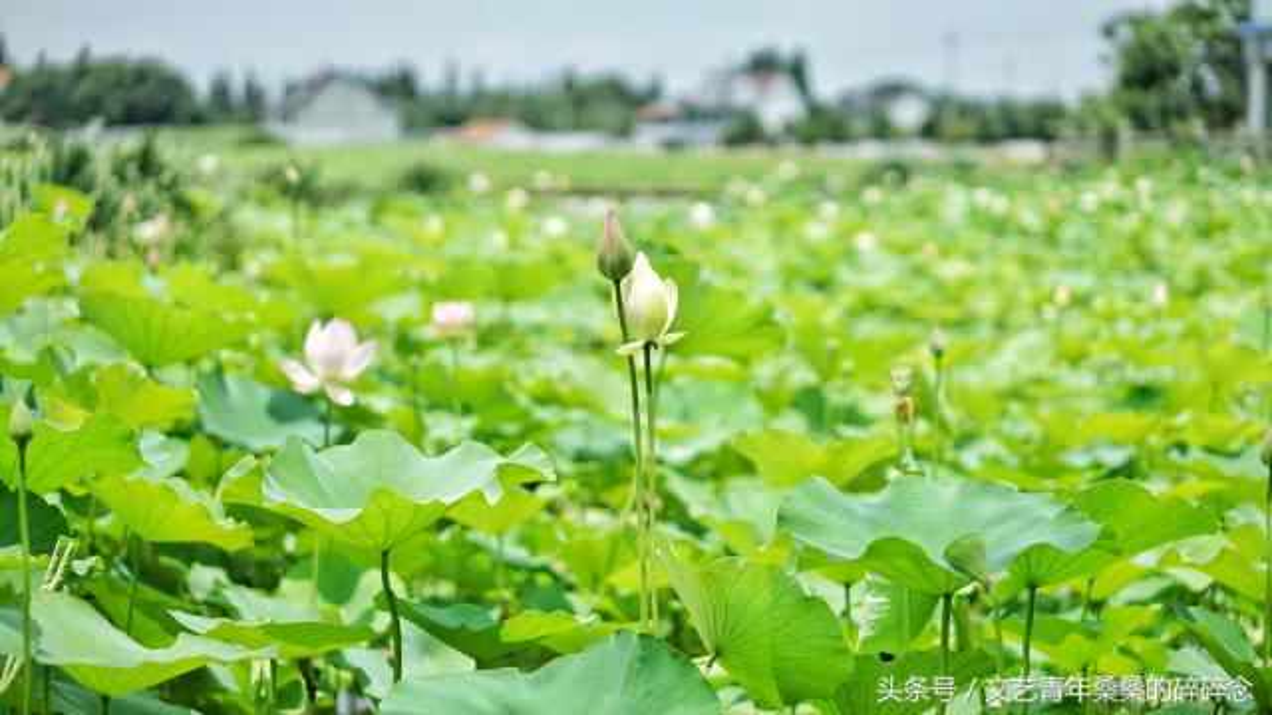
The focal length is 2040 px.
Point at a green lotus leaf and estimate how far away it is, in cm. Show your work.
Position in the image: (378, 483)
Opposite edges: (219, 495), (553, 475)
Size in the image = sqrt((553 - 219)^2 + (495 - 475)^2) = 335 px
Real size: about 39.9 cm
Depth = focal length * real size / size in the image = 2040 * 39.9 / 335 = 243.0 cm
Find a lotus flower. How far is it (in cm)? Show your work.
Position in the image: (648, 308)
Opposite edges: (640, 253), (648, 344)
Size in the image = sqrt((648 - 640)^2 + (344 - 253)^2) = 91 px
Real size: about 10.8 cm
Depth = focal length * real size / size in the image = 2040 * 10.8 / 91 = 242.1 cm
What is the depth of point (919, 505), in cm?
243.7
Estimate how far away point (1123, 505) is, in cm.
244.1
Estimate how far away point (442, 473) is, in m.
2.444
